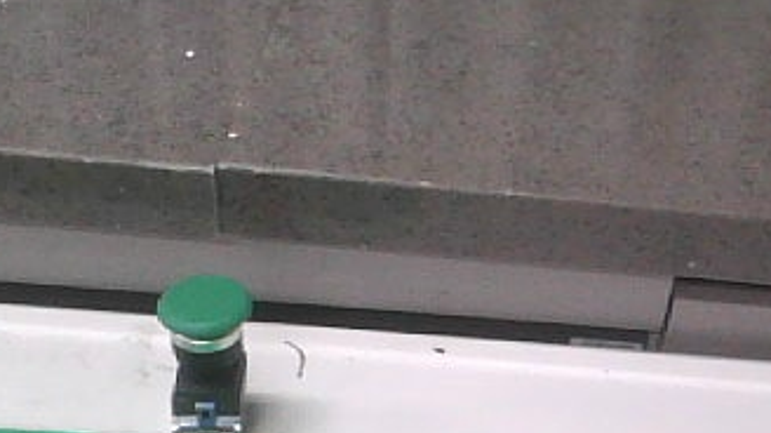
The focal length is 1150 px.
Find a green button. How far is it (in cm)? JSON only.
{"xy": [203, 307], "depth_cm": 48.5}
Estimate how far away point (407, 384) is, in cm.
56.9
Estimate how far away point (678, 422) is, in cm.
56.8
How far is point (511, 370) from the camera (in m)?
0.585
